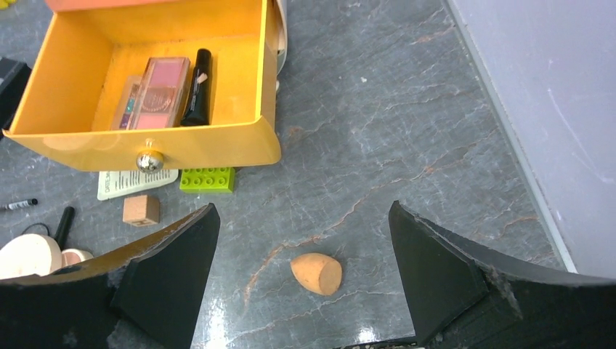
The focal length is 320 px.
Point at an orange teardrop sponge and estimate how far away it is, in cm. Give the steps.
Position in the image: (317, 273)
Edge pixels: (290, 262), (340, 281)
Apparent size = √((340 - 290)² + (281 - 262)²) = 53 px
True size ≈ 5.7 cm
Depth = focal length × true size / apparent size = 320 × 5.7 / 53 = 34.4 cm
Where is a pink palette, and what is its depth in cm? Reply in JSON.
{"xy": [161, 91], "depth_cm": 32.5}
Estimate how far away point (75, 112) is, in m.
0.321
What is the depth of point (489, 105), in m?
0.408
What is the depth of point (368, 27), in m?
0.479
